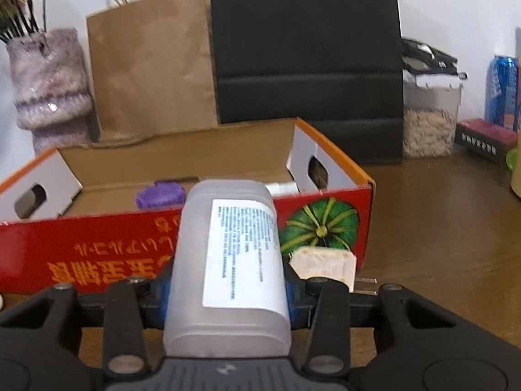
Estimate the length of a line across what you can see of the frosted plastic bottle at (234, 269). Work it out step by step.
Real size ~ 3.4 cm
Edge pixels: (173, 269), (282, 269)
Apparent size = 282 - 173 = 109 px
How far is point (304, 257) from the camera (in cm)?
21.4
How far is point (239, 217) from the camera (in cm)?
12.2
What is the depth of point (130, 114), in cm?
51.0
